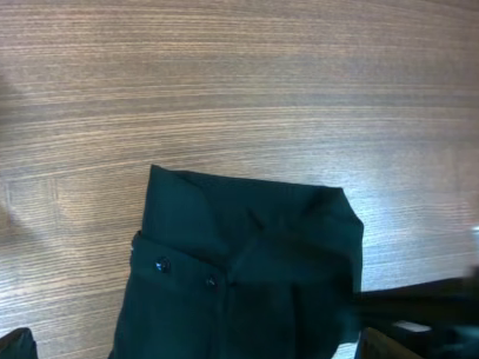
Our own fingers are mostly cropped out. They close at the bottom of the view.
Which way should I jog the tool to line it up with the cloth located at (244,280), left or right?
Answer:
Right
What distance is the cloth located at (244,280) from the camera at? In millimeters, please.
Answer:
294 millimeters
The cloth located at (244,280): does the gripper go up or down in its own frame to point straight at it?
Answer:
Down
